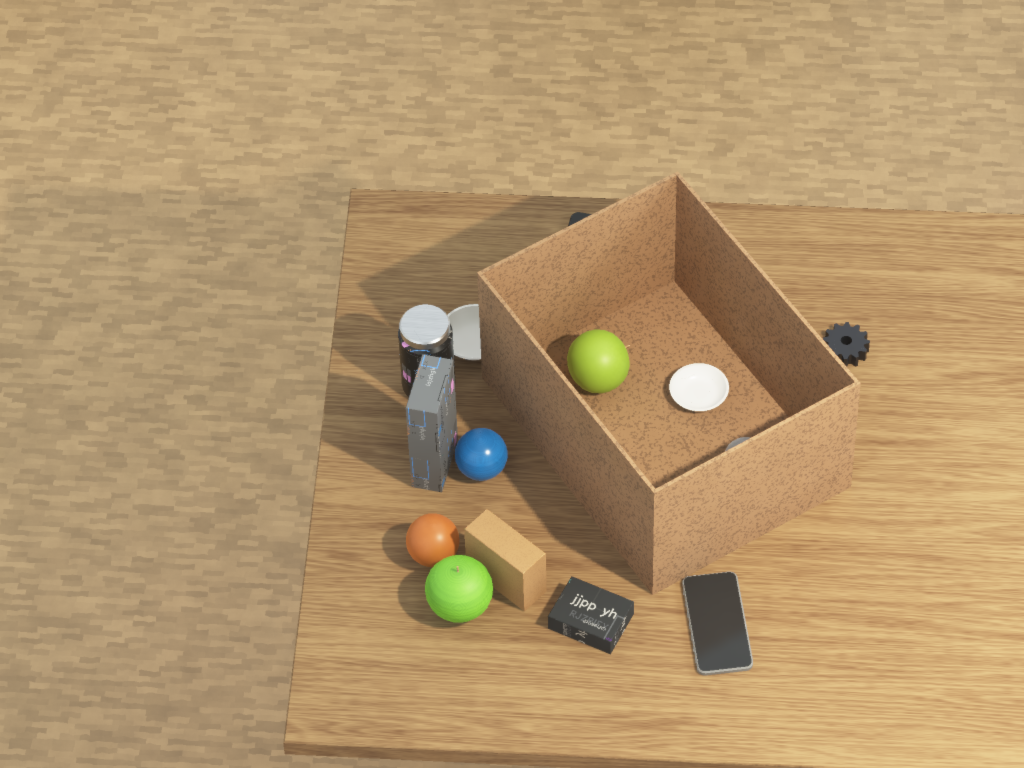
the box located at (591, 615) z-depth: 4.47 m
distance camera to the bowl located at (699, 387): 4.71 m
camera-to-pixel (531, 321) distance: 4.69 m
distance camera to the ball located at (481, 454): 4.58 m
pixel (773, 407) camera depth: 4.69 m
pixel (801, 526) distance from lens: 4.58 m
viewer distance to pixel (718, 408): 4.69 m
